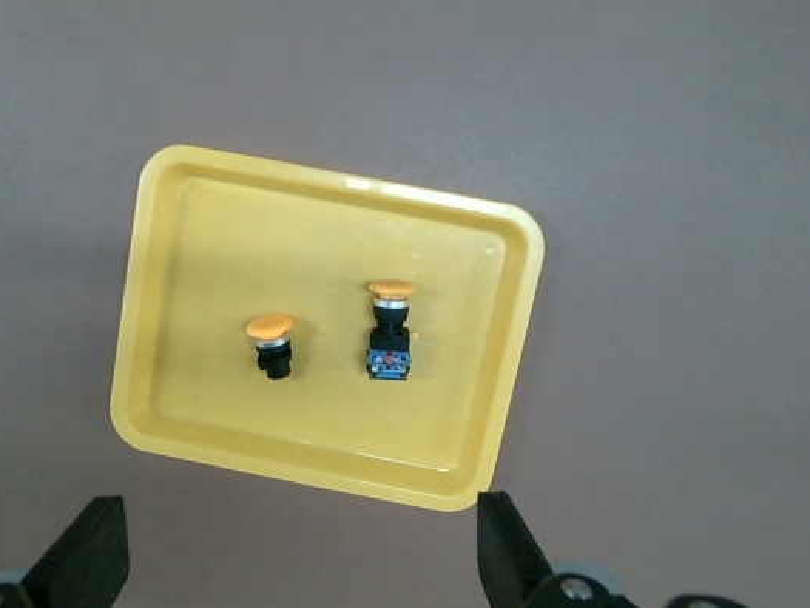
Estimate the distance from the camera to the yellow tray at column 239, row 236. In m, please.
0.516
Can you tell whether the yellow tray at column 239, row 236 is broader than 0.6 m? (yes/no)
No
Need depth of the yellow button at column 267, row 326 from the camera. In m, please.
0.496
